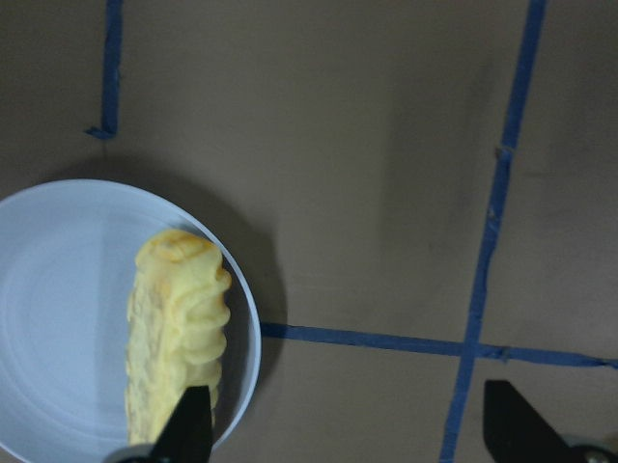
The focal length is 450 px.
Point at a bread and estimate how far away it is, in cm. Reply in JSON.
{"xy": [177, 311], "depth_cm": 23.0}
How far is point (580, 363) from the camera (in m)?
0.297
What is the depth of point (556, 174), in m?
0.275
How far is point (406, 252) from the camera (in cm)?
28.5
